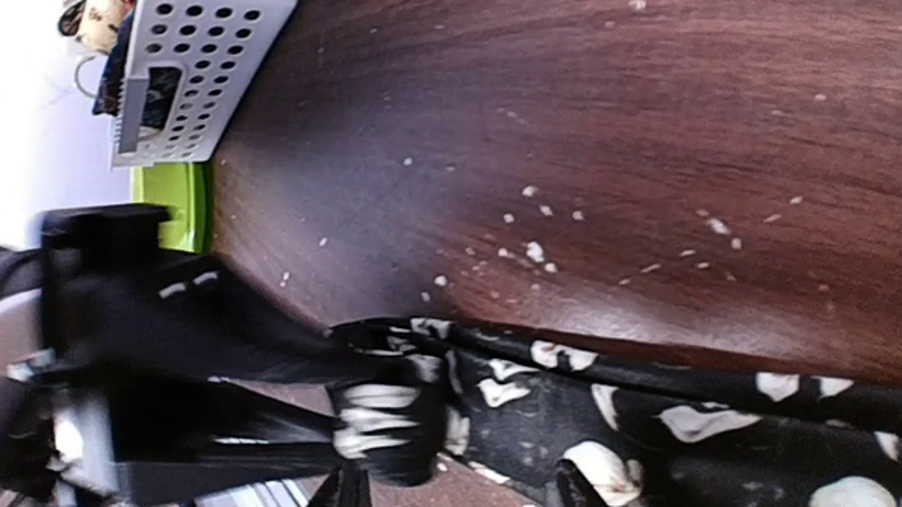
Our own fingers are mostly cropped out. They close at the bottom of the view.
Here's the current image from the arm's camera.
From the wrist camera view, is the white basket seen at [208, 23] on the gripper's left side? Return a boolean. True
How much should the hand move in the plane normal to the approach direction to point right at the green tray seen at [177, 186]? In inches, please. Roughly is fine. 9 to the left and 2 down
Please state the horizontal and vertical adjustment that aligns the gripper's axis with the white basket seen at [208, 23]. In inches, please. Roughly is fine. 5 to the left and 3 up
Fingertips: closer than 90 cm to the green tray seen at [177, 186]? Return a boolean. True
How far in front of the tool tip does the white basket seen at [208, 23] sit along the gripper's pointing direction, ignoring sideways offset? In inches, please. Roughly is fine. 7
